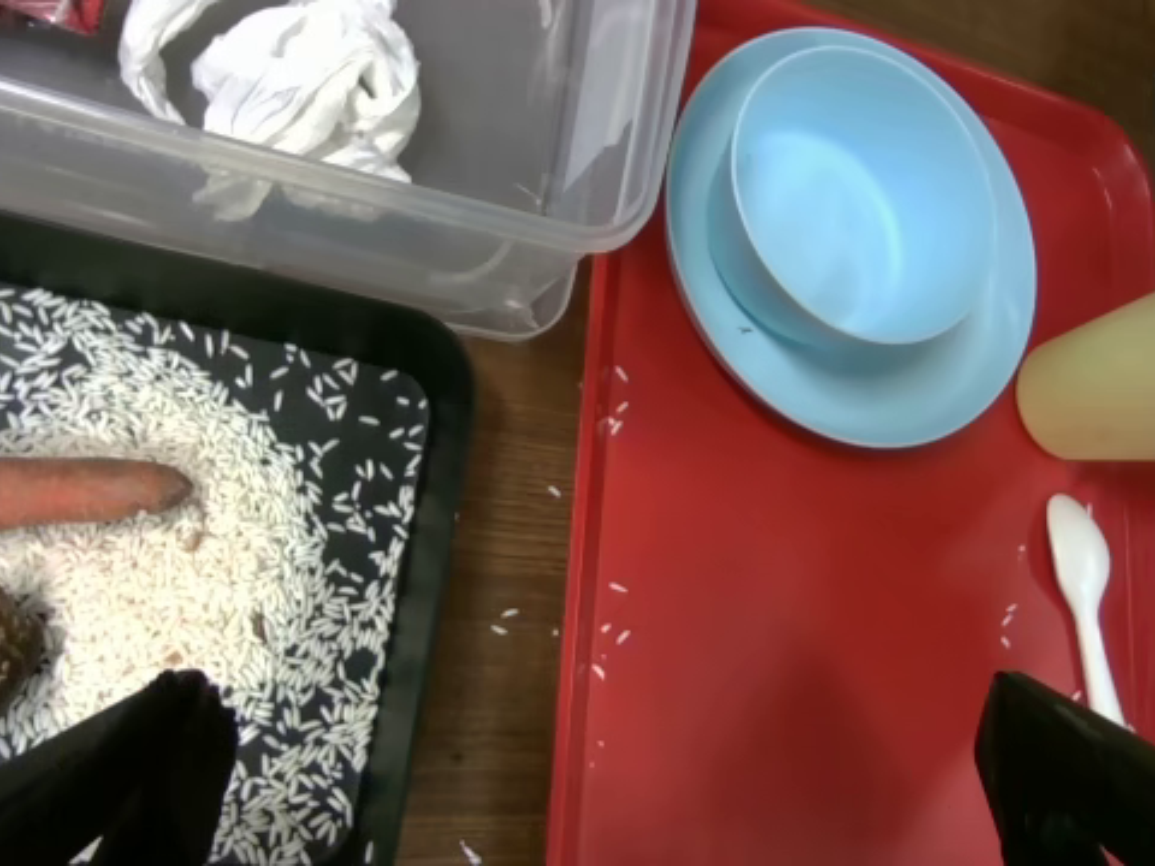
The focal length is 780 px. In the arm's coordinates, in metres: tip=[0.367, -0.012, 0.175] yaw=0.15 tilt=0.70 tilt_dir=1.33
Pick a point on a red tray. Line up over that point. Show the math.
Red tray: at (821, 564)
Going straight down, the gripper lands at: (442, 630)
Offset right in the picture ~ 0.154 m
Offset up in the picture ~ 0.024 m
Picture right, in the arm's axes = (cos(yaw), sin(yaw)) = (cos(0.15), sin(0.15)) = (0.989, 0.149)
Picture up, in the arm's axes = (-sin(yaw), cos(yaw)) = (-0.149, 0.989)
Move = offset right * picture right + offset up * picture up = 0.154 * (0.989, 0.149) + 0.024 * (-0.149, 0.989) = (0.149, 0.047) m
Target = tip + move = (0.367, -0.012) + (0.149, 0.047) = (0.516, 0.035) m
Length of the move = sqrt(0.149**2 + 0.047**2) = 0.156 m
Lined up before moving (within 0.02 m)? 0.156 >= 0.02, so no
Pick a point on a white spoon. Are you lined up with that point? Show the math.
White spoon: at (1081, 556)
Going straight down, the gripper lands at: (442, 630)
Offset right in the picture ~ 0.290 m
Offset up in the picture ~ 0.029 m
Picture right, in the arm's axes = (cos(yaw), sin(yaw)) = (cos(0.15), sin(0.15)) = (0.989, 0.149)
Picture up, in the arm's axes = (-sin(yaw), cos(yaw)) = (-0.149, 0.989)
Move = offset right * picture right + offset up * picture up = 0.290 * (0.989, 0.149) + 0.029 * (-0.149, 0.989) = (0.282, 0.072) m
Target = tip + move = (0.367, -0.012) + (0.282, 0.072) = (0.649, 0.060) m
Length of the move = sqrt(0.282**2 + 0.072**2) = 0.291 m
Lined up (within 0.02 m)? 0.291 >= 0.02, so no
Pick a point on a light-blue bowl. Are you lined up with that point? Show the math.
Light-blue bowl: at (853, 200)
Going straight down, the gripper lands at: (442, 630)
Offset right in the picture ~ 0.175 m
Offset up in the picture ~ 0.185 m
Picture right, in the arm's axes = (cos(yaw), sin(yaw)) = (cos(0.15), sin(0.15)) = (0.989, 0.149)
Picture up, in the arm's axes = (-sin(yaw), cos(yaw)) = (-0.149, 0.989)
Move = offset right * picture right + offset up * picture up = 0.175 * (0.989, 0.149) + 0.185 * (-0.149, 0.989) = (0.146, 0.209) m
Target = tip + move = (0.367, -0.012) + (0.146, 0.209) = (0.513, 0.197) m
Length of the move = sqrt(0.146**2 + 0.209**2) = 0.255 m
Lined up (within 0.02 m)? 0.255 >= 0.02, so no
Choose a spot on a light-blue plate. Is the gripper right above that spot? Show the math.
Light-blue plate: at (889, 395)
Going straight down, the gripper lands at: (442, 630)
Offset right in the picture ~ 0.189 m
Offset up in the picture ~ 0.097 m
Picture right, in the arm's axes = (cos(yaw), sin(yaw)) = (cos(0.15), sin(0.15)) = (0.989, 0.149)
Picture up, in the arm's axes = (-sin(yaw), cos(yaw)) = (-0.149, 0.989)
Move = offset right * picture right + offset up * picture up = 0.189 * (0.989, 0.149) + 0.097 * (-0.149, 0.989) = (0.172, 0.124) m
Target = tip + move = (0.367, -0.012) + (0.172, 0.124) = (0.539, 0.112) m
Length of the move = sqrt(0.172**2 + 0.124**2) = 0.212 m
Lined up (within 0.02 m)? 0.212 >= 0.02, so no
